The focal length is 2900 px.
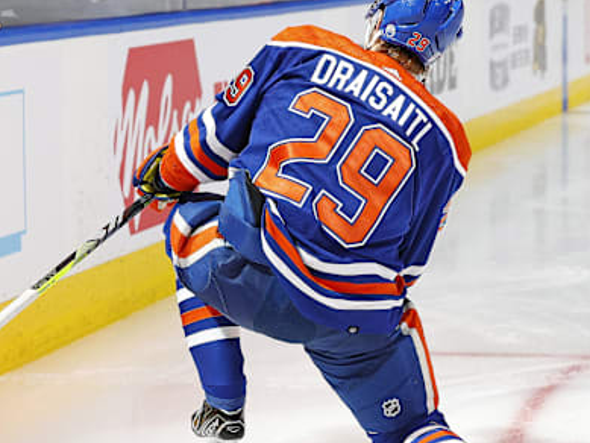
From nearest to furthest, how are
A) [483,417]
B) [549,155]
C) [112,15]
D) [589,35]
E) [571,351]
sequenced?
[483,417], [571,351], [112,15], [549,155], [589,35]

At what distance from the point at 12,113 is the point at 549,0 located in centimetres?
1200

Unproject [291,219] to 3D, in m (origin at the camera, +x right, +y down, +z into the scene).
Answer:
(-0.01, 0.00, 5.04)

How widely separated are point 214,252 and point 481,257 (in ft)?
17.4

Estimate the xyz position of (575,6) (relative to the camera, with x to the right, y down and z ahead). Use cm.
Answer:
(200, -153, 2066)

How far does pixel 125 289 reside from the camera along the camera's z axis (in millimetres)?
8895

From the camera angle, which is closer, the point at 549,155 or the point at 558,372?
the point at 558,372

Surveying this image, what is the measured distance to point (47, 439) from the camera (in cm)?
643

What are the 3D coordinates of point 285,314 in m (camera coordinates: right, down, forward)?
(-0.02, 0.17, 5.21)

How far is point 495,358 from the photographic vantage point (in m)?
7.77

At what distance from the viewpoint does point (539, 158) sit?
15.6 m

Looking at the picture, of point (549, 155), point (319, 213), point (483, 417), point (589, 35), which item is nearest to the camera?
point (319, 213)

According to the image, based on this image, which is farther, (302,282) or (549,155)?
(549,155)

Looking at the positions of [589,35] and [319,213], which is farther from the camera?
[589,35]

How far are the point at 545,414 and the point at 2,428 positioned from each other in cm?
125

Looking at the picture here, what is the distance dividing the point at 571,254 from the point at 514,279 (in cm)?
86

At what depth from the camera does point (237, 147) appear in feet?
17.7

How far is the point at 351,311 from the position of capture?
508 cm

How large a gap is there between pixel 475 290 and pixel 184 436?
10.2 ft

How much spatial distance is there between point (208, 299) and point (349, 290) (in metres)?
0.38

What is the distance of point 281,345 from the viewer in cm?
806

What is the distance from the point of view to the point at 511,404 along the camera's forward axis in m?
6.91

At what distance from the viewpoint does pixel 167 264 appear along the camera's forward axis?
31.3 ft
